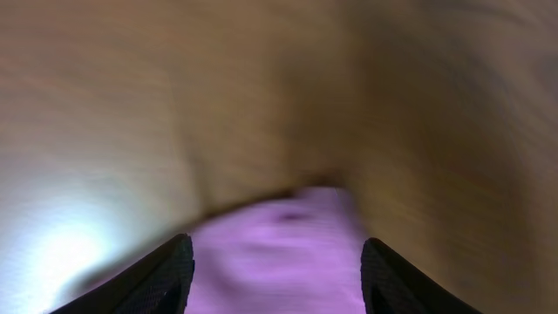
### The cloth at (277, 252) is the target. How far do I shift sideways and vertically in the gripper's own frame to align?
0.1 centimeters right and 8.5 centimeters down.

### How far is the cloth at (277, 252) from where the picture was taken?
About 21.5 centimeters.

